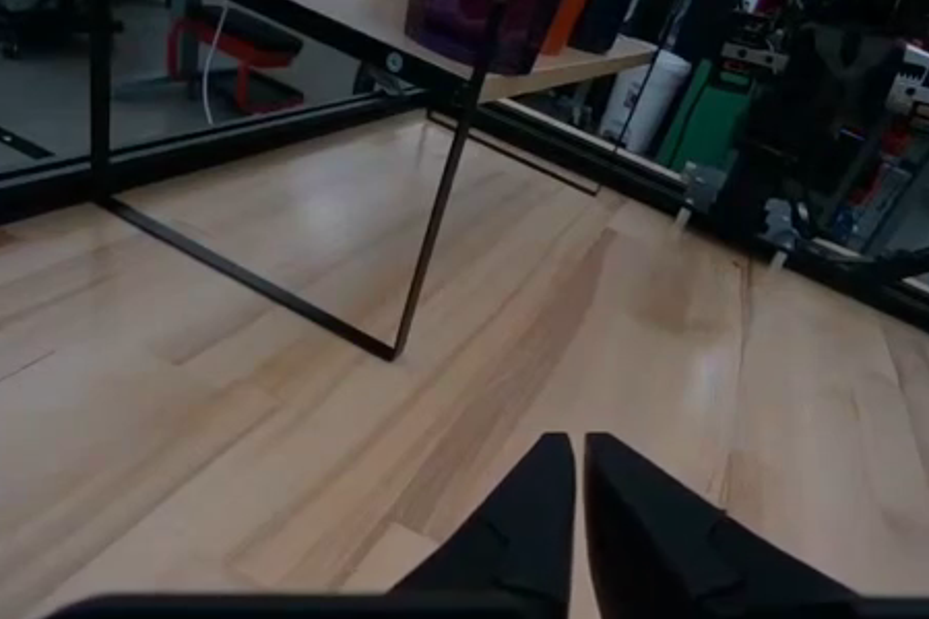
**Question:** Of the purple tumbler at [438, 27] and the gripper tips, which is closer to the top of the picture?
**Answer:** The purple tumbler at [438, 27] is closer to the top edge than the gripper tips.

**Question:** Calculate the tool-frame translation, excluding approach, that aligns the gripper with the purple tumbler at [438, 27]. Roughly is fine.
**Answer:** Move 5 centimeters left and 9 centimeters up.

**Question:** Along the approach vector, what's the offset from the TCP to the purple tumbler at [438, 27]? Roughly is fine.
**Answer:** 22 centimeters more.

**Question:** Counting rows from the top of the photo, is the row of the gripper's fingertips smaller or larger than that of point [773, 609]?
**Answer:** The row number is smaller for the gripper's fingertips.

